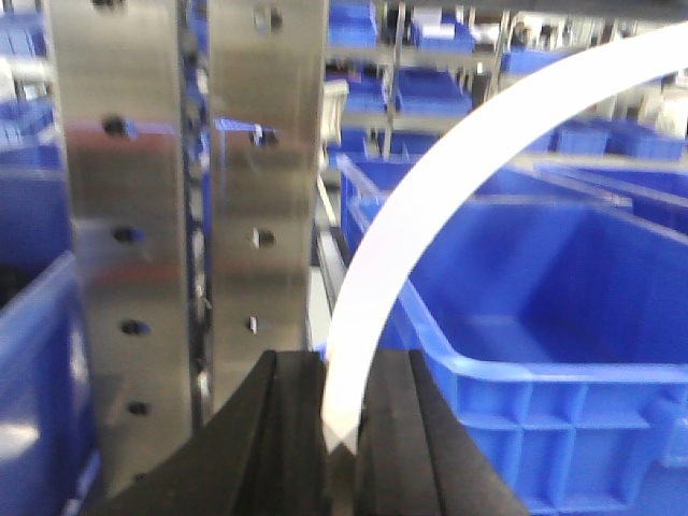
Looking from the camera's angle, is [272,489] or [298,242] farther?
[298,242]

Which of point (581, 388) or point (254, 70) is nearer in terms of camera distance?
point (254, 70)

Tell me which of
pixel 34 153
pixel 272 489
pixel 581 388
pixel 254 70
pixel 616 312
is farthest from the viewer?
pixel 34 153

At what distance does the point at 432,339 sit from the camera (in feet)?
0.91

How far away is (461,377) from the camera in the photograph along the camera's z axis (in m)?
0.27

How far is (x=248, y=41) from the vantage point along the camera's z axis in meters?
0.21

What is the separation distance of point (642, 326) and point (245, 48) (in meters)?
0.54

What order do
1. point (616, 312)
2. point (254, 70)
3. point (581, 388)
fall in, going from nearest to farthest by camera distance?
point (254, 70) → point (581, 388) → point (616, 312)

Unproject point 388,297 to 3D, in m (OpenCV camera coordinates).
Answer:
(0.012, 0.013, 0.110)

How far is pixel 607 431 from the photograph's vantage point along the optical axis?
11.65 inches

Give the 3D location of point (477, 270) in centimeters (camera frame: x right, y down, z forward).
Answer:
(19.0, 4.6, 68.0)

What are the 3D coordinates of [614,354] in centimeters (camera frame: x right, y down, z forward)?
(32.6, 13.6, 61.2)

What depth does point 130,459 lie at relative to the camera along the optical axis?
29.8cm

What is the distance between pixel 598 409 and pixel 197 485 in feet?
0.91

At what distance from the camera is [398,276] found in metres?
0.11

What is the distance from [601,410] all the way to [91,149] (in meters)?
0.28

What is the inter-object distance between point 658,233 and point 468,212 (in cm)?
19.4

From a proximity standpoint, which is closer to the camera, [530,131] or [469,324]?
[530,131]

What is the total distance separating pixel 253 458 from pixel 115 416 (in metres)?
0.24

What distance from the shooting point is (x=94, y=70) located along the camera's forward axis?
0.21 metres

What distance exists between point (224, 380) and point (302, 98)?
0.14m

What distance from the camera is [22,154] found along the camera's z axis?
770 mm

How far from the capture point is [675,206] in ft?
2.24
